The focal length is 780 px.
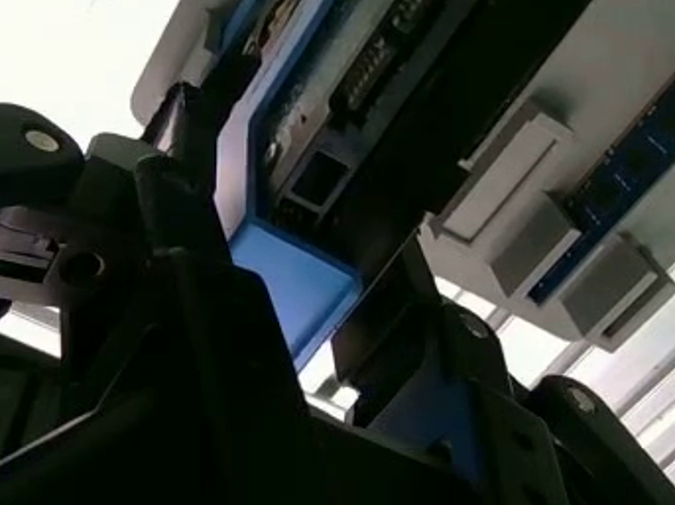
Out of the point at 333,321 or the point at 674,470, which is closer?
the point at 333,321

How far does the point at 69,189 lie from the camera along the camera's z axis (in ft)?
0.338

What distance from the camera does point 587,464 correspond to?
0.112 meters

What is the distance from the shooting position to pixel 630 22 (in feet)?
0.866

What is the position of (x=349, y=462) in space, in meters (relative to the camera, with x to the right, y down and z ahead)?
(0.001, 0.023, 0.086)

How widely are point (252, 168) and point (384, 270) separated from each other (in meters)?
0.029

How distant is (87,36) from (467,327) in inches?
7.41

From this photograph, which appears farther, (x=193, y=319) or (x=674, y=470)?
(x=674, y=470)

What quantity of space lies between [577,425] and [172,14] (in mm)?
189

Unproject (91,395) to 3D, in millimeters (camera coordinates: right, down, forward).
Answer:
(-31, 18, 95)

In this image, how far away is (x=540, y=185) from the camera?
0.958 ft

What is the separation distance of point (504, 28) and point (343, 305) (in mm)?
47

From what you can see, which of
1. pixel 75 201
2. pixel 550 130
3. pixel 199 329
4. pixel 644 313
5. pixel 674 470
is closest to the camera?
pixel 199 329

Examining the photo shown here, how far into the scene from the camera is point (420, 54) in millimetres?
110

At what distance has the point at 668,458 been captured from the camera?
390 mm

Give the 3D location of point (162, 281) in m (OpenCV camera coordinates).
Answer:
(-0.021, 0.004, 0.092)

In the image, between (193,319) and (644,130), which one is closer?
(193,319)

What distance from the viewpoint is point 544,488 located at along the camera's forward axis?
9.1 centimetres

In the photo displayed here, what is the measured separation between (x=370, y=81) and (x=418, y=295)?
36mm

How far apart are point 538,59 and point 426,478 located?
5.9cm

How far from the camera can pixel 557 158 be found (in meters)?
0.276

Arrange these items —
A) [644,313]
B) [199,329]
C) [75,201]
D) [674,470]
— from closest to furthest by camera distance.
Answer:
[199,329] < [75,201] < [644,313] < [674,470]

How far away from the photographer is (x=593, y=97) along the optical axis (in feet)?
0.908
